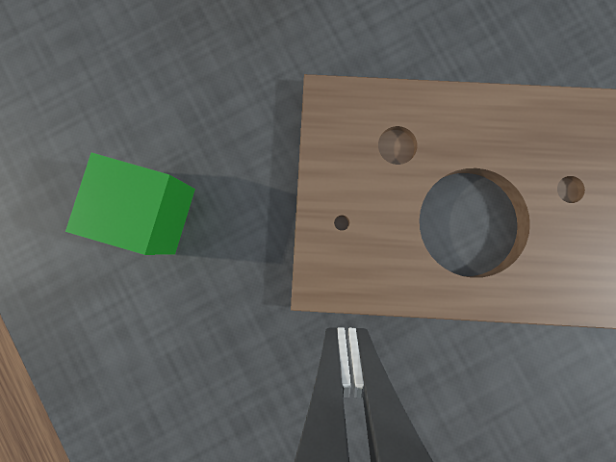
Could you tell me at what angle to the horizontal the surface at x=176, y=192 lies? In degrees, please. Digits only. 90
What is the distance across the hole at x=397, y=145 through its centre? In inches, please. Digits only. 0.7
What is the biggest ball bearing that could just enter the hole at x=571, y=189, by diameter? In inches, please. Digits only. 0.5
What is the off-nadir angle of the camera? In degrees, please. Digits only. 4
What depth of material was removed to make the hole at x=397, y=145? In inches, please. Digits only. 0.2
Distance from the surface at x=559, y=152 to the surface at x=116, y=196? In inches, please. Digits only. 7.6
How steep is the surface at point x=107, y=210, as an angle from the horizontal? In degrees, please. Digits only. 0
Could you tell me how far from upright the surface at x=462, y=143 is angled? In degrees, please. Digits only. 90
